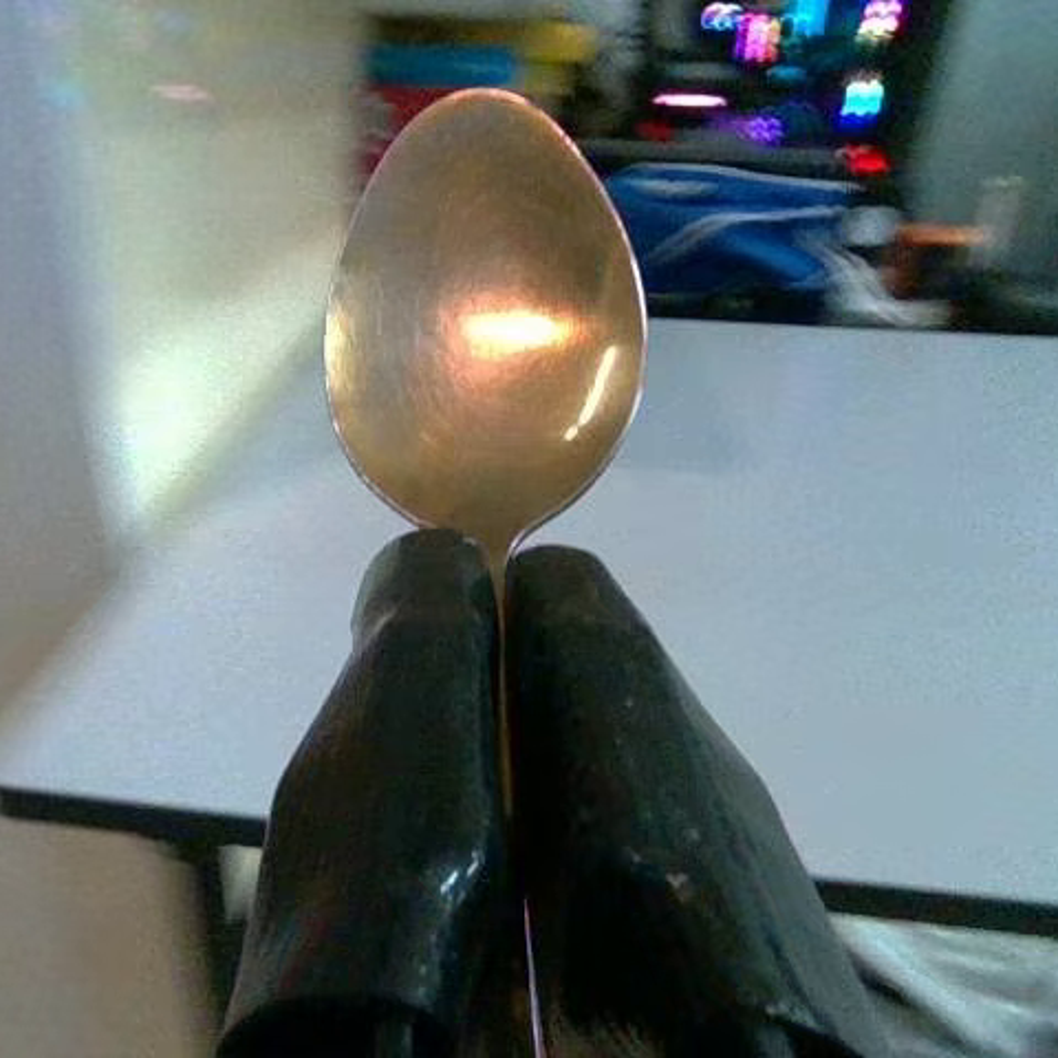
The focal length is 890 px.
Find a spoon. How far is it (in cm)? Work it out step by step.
Location: (486, 320)
Edges: (361, 475), (597, 182)
Size in the image = sqrt((597 - 361)**2 + (475 - 182)**2) = 376 px
True size ~ 5.0 cm
Depth = focal length * true size / size in the image = 890 * 5.0 / 376 = 11.8 cm
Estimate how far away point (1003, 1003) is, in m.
0.708
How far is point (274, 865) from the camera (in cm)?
6.1
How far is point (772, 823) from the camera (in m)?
0.063
